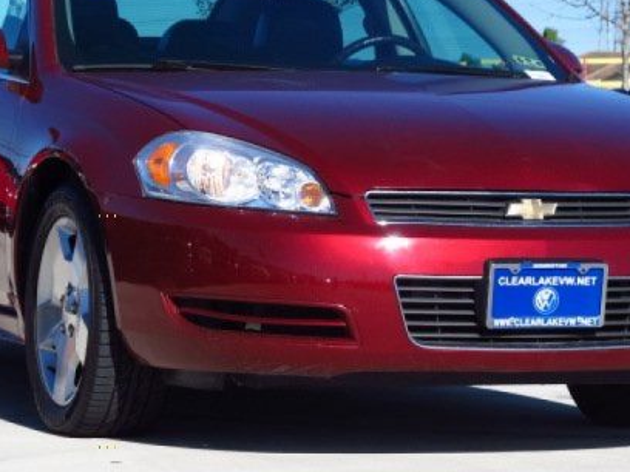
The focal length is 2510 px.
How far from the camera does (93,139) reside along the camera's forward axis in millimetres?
7162

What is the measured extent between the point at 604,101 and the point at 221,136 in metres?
1.41

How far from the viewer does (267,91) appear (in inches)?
290

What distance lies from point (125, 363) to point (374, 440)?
83cm

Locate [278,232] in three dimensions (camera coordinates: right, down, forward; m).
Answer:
(-0.10, -0.01, 6.78)

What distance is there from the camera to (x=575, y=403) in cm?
853

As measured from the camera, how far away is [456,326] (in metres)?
6.89

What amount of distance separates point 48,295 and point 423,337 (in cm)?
125

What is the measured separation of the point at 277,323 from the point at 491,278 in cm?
60

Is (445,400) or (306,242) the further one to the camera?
(445,400)

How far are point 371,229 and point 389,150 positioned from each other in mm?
281

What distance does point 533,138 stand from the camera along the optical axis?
719 cm

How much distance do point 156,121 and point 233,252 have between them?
0.49m

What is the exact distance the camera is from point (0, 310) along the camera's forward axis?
7.93 m

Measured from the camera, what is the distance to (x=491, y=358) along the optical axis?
6.93m

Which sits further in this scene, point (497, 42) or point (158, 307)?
point (497, 42)

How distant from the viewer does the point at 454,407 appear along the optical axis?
27.5ft

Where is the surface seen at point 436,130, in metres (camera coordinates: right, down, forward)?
(0.34, -0.30, 7.12)

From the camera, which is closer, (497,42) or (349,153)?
(349,153)

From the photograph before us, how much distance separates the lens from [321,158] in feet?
22.6

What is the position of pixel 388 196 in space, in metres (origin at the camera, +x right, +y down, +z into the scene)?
(0.20, -0.11, 6.86)
